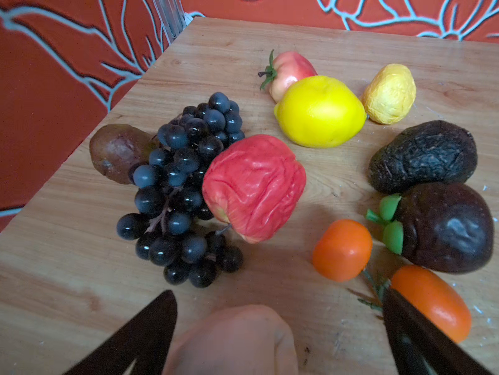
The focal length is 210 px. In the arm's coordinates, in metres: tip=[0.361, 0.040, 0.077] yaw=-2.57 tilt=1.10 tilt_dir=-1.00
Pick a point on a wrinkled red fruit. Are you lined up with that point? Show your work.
Wrinkled red fruit: at (254, 188)
Going straight down, the gripper lands at: (277, 317)
Error right in the picture: about -0.013 m
Error up in the picture: about 0.061 m
Picture right, in the arm's axes = (cos(yaw), sin(yaw)) = (cos(-2.57), sin(-2.57)) = (-0.841, -0.541)
Picture up, in the arm's axes = (-sin(yaw), cos(yaw)) = (0.541, -0.841)
Move = error right * picture right + error up * picture up = -0.013 * (-0.841, -0.541) + 0.061 * (0.541, -0.841) = (0.044, -0.044) m
Goal = tip + move = (0.361, 0.040) + (0.044, -0.044) = (0.405, -0.004) m
Length of the move = sqrt(0.044^2 + (-0.044)^2) = 0.062 m
Lined up (within 0.02 m)? 0.062 >= 0.02, so no
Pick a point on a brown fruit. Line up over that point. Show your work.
Brown fruit: at (116, 153)
Going straight down, the gripper lands at: (277, 317)
Error right in the picture: about -0.128 m
Error up in the picture: about 0.104 m
Picture right, in the arm's axes = (cos(yaw), sin(yaw)) = (cos(-2.57), sin(-2.57)) = (-0.841, -0.541)
Picture up, in the arm's axes = (-sin(yaw), cos(yaw)) = (0.541, -0.841)
Move = error right * picture right + error up * picture up = -0.128 * (-0.841, -0.541) + 0.104 * (0.541, -0.841) = (0.164, -0.018) m
Goal = tip + move = (0.361, 0.040) + (0.164, -0.018) = (0.525, 0.022) m
Length of the move = sqrt(0.164^2 + (-0.018)^2) = 0.165 m
Already lined up (within 0.02 m)? 0.165 >= 0.02, so no
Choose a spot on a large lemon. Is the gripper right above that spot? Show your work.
Large lemon: at (320, 112)
Going straight down, the gripper lands at: (277, 317)
Error right in the picture: about 0.040 m
Error up in the picture: about 0.141 m
Picture right, in the arm's axes = (cos(yaw), sin(yaw)) = (cos(-2.57), sin(-2.57)) = (-0.841, -0.541)
Picture up, in the arm's axes = (-sin(yaw), cos(yaw)) = (0.541, -0.841)
Move = error right * picture right + error up * picture up = 0.040 * (-0.841, -0.541) + 0.141 * (0.541, -0.841) = (0.043, -0.140) m
Goal = tip + move = (0.361, 0.040) + (0.043, -0.140) = (0.404, -0.100) m
Length of the move = sqrt(0.043^2 + (-0.140)^2) = 0.146 m
Lined up (within 0.02 m)? 0.146 >= 0.02, so no
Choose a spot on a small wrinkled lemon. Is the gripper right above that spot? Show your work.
Small wrinkled lemon: at (389, 94)
Going straight down, the gripper lands at: (277, 317)
Error right in the picture: about 0.117 m
Error up in the picture: about 0.176 m
Picture right, in the arm's axes = (cos(yaw), sin(yaw)) = (cos(-2.57), sin(-2.57)) = (-0.841, -0.541)
Picture up, in the arm's axes = (-sin(yaw), cos(yaw)) = (0.541, -0.841)
Move = error right * picture right + error up * picture up = 0.117 * (-0.841, -0.541) + 0.176 * (0.541, -0.841) = (-0.003, -0.211) m
Goal = tip + move = (0.361, 0.040) + (-0.003, -0.211) = (0.358, -0.171) m
Length of the move = sqrt((-0.003)^2 + (-0.211)^2) = 0.211 m
Lined up (within 0.02 m)? 0.211 >= 0.02, so no
